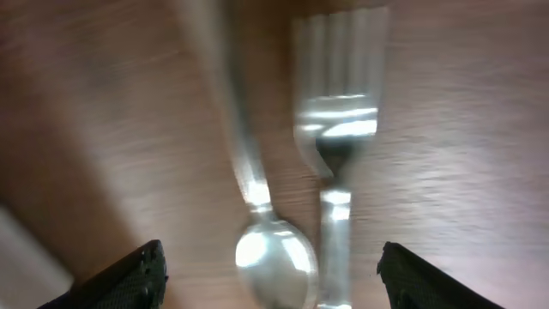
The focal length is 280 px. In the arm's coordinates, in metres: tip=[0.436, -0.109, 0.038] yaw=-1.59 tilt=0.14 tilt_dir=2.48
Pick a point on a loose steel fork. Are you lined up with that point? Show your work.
Loose steel fork: at (339, 172)
Going straight down, the gripper lands at: (280, 176)
Offset right in the image: about 0.028 m
Offset up in the image: about 0.005 m
Image right, in the arm's axes = (cos(yaw), sin(yaw)) = (cos(-1.59), sin(-1.59)) = (-0.019, -1.000)
Image up, in the arm's axes = (-sin(yaw), cos(yaw)) = (1.000, -0.019)
Move = offset right * image right + offset up * image up = 0.028 * (-0.019, -1.000) + 0.005 * (1.000, -0.019) = (0.004, -0.028) m
Goal = tip + move = (0.436, -0.109) + (0.004, -0.028) = (0.440, -0.137) m
Length of the move = sqrt(0.004^2 + (-0.028)^2) = 0.028 m
Lined up (within 0.02 m)? 0.028 >= 0.02, so no
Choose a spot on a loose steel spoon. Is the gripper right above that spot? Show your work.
Loose steel spoon: at (267, 250)
Going straight down, the gripper lands at: (280, 176)
Offset right in the image: about -0.006 m
Offset up in the image: about -0.053 m
Image right, in the arm's axes = (cos(yaw), sin(yaw)) = (cos(-1.59), sin(-1.59)) = (-0.019, -1.000)
Image up, in the arm's axes = (-sin(yaw), cos(yaw)) = (1.000, -0.019)
Move = offset right * image right + offset up * image up = -0.006 * (-0.019, -1.000) + (-0.053) * (1.000, -0.019) = (-0.053, 0.007) m
Goal = tip + move = (0.436, -0.109) + (-0.053, 0.007) = (0.383, -0.102) m
Length of the move = sqrt((-0.053)^2 + 0.007^2) = 0.053 m
Lined up (within 0.02 m)? 0.053 >= 0.02, so no
